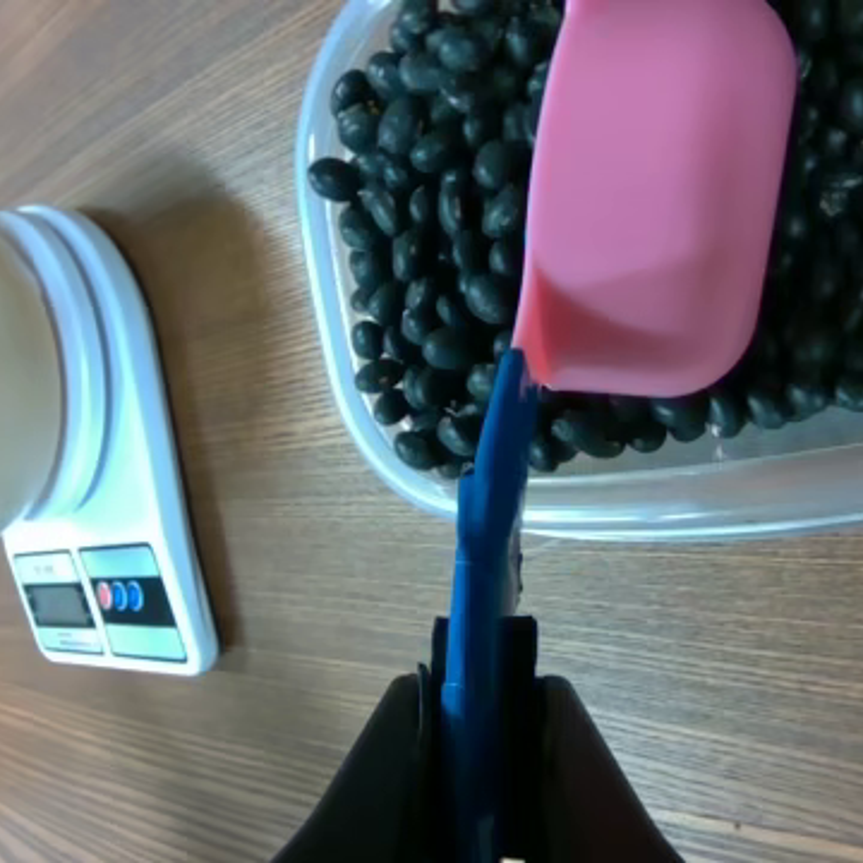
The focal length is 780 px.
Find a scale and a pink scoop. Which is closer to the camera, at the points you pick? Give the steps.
Scale: pixel (97, 542), depth: about 35.1 cm
Pink scoop: pixel (672, 80), depth: about 12.3 cm
Depths: 12.3 < 35.1
Answer: pink scoop
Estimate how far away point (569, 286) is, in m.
0.128
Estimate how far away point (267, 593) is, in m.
0.320
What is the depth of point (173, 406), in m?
0.342
